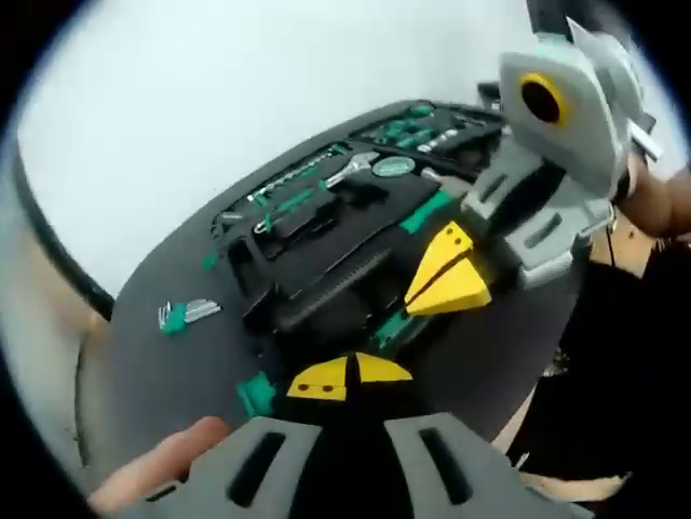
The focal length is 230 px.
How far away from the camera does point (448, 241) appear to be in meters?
0.118

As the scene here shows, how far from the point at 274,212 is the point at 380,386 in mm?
266

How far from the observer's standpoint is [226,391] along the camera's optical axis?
0.172 metres

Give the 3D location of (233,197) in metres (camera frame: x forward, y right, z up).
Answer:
(0.523, -0.300, 0.161)

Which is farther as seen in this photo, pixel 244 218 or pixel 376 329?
pixel 244 218

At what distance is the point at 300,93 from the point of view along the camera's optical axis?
512 millimetres

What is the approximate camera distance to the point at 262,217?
29.5cm

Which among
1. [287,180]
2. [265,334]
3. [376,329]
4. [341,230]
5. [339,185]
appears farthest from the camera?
[287,180]

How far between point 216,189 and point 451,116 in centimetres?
59.5

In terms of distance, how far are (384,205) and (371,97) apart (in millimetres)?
642

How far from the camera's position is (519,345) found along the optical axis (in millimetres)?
125

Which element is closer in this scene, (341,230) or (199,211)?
(341,230)

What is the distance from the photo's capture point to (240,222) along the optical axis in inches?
12.45

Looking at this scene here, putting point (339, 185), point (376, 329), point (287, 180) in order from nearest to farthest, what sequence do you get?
point (376, 329)
point (339, 185)
point (287, 180)

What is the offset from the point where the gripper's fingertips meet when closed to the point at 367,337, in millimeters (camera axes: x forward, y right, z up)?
(23, 14, -2)

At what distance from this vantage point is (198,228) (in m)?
0.483

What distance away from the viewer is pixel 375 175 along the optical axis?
26.4cm

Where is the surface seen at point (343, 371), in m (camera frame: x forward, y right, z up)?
(0.093, -0.003, -0.049)

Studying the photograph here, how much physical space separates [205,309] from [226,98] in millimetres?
513

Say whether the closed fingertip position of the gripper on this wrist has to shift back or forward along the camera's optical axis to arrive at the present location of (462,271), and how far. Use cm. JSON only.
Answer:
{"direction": "back", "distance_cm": 2.1}

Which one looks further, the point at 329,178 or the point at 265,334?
the point at 329,178

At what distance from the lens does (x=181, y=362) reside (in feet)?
0.705

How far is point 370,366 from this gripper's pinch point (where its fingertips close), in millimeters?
30

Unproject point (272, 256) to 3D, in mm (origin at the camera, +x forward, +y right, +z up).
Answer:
(231, -81, 3)

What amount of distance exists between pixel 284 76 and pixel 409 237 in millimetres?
601

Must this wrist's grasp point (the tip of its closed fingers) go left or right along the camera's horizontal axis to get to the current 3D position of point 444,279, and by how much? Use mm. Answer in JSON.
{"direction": "right", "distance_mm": 50}

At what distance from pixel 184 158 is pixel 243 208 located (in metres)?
0.305
